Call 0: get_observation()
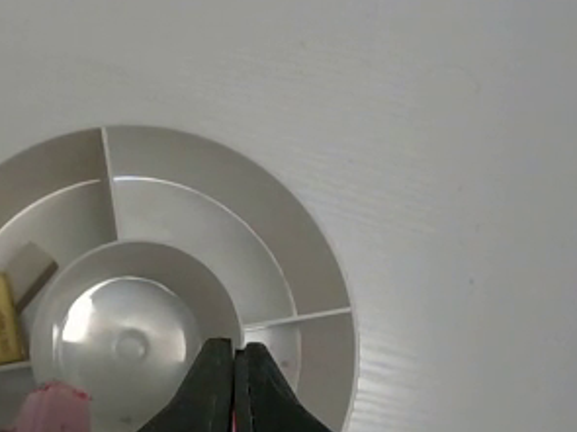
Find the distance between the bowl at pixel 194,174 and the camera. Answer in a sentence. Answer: From where the picture was taken, the bowl at pixel 194,174 is about 265 mm away.
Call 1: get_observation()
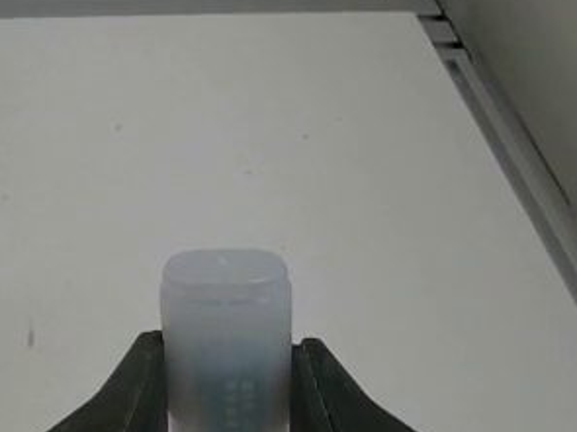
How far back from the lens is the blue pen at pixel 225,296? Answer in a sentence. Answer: The estimated depth of the blue pen at pixel 225,296 from the camera is 130 mm.
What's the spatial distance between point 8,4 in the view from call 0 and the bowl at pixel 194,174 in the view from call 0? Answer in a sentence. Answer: The direct distance between point 8,4 in the view from call 0 and the bowl at pixel 194,174 in the view from call 0 works out to 148 mm.
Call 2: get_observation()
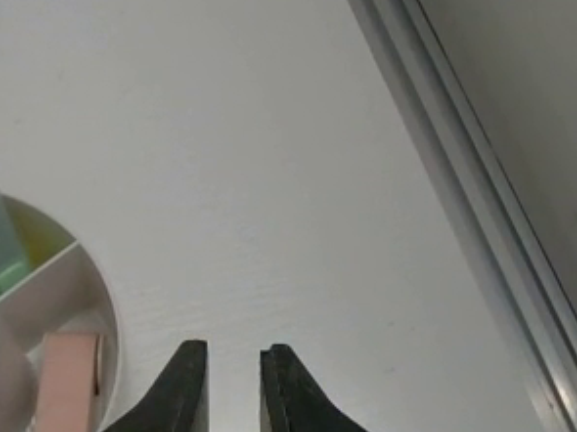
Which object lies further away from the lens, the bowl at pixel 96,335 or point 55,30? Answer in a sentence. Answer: Looking at the bowl at pixel 96,335 and point 55,30, the one further back is point 55,30.
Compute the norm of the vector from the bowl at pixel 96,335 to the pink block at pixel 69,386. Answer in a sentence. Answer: Measured in 3D, the distance from the bowl at pixel 96,335 to the pink block at pixel 69,386 is 27 mm.
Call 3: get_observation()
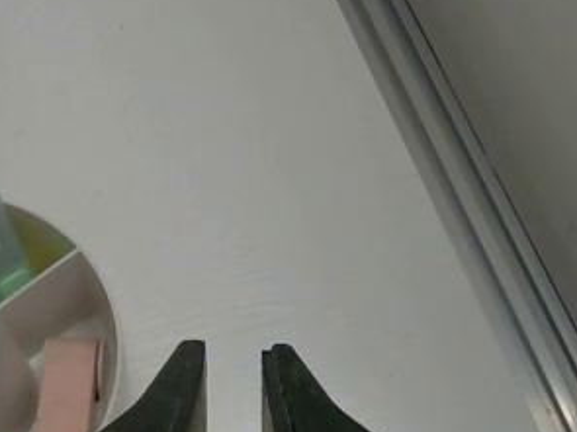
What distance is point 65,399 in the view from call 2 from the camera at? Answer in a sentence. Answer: Seen from the camera, point 65,399 in the view from call 2 lies at a depth of 308 mm.
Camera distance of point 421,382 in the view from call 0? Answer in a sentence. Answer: The camera is separated from point 421,382 in the view from call 0 by 359 mm.
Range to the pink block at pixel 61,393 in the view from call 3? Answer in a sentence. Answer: From the lens, the pink block at pixel 61,393 in the view from call 3 is about 315 mm away.
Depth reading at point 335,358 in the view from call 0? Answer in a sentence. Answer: Point 335,358 in the view from call 0 is at a depth of 256 mm.
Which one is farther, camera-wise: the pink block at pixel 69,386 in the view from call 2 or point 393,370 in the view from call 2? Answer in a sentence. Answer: Between the pink block at pixel 69,386 in the view from call 2 and point 393,370 in the view from call 2, the greater distance from the camera belongs to point 393,370 in the view from call 2.
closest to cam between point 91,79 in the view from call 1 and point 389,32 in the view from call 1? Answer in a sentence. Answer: Weighing point 91,79 in the view from call 1 against point 389,32 in the view from call 1 for camera distance, the nearer is point 91,79 in the view from call 1.
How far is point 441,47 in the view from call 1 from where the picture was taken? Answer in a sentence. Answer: Point 441,47 in the view from call 1 is at a depth of 549 mm.
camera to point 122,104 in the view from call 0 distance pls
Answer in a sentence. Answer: The camera sees point 122,104 in the view from call 0 at a depth of 350 mm.
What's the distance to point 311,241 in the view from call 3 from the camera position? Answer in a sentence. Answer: Point 311,241 in the view from call 3 sits 436 mm from the camera.
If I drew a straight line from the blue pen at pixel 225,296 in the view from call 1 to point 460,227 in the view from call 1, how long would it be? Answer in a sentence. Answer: distance from the blue pen at pixel 225,296 in the view from call 1 to point 460,227 in the view from call 1 is roughly 307 mm
